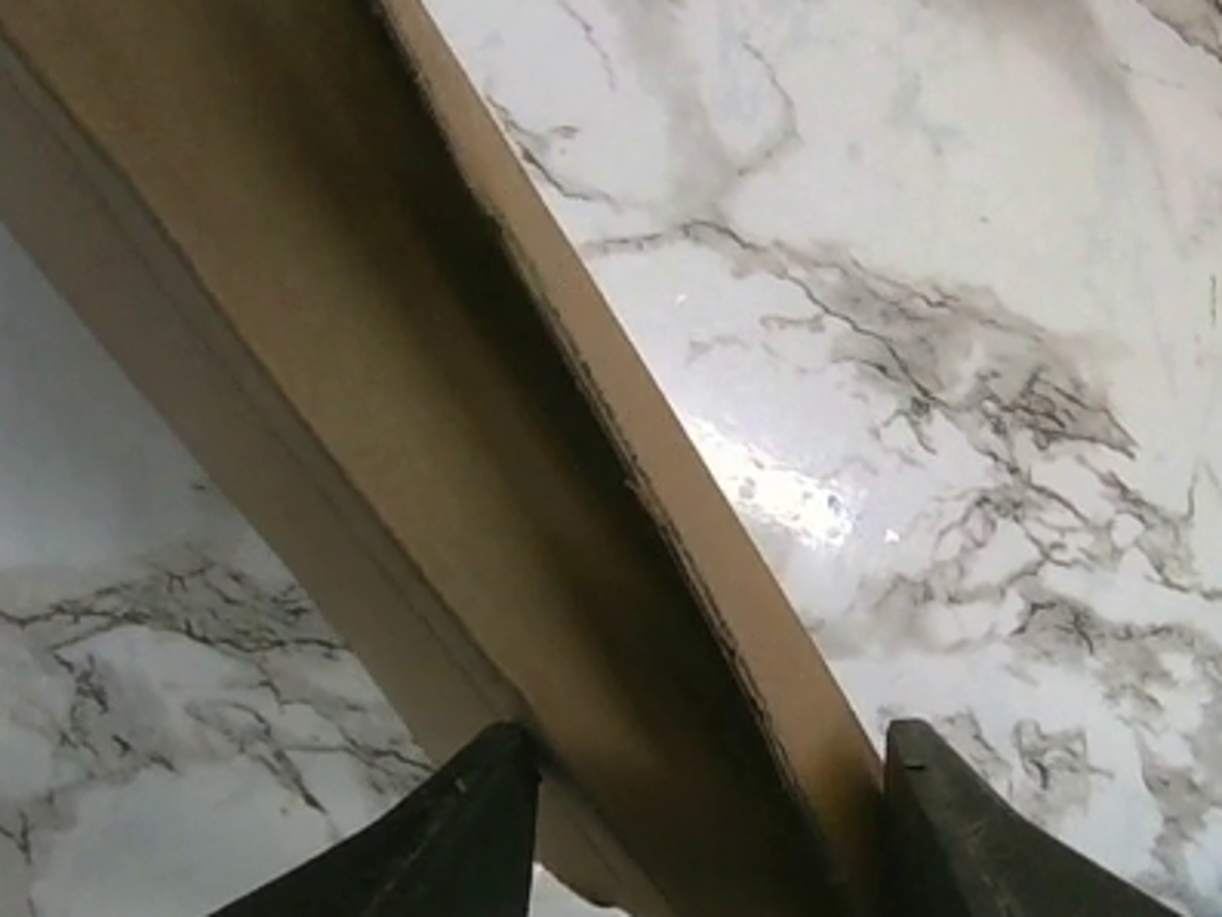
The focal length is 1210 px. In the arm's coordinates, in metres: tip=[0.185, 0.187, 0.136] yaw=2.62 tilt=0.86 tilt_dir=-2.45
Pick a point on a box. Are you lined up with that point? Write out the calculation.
Box: pixel (173, 56)
Spot straight below the gripper: (710, 753)
Error right in the image ~ -0.056 m
Error up in the image ~ 0.072 m
Image right, in the arm's axes = (cos(yaw), sin(yaw)) = (cos(2.62), sin(2.62)) = (-0.867, 0.498)
Image up, in the arm's axes = (-sin(yaw), cos(yaw)) = (-0.498, -0.867)
Move = error right * image right + error up * image up = -0.056 * (-0.867, 0.498) + 0.072 * (-0.498, -0.867) = (0.013, -0.090) m
Goal = tip + move = (0.185, 0.187) + (0.013, -0.090) = (0.198, 0.097) m
Length of the move = sqrt(0.013**2 + (-0.090)**2) = 0.091 m
Lined up (within 0.02 m)? 0.091 >= 0.02, so no
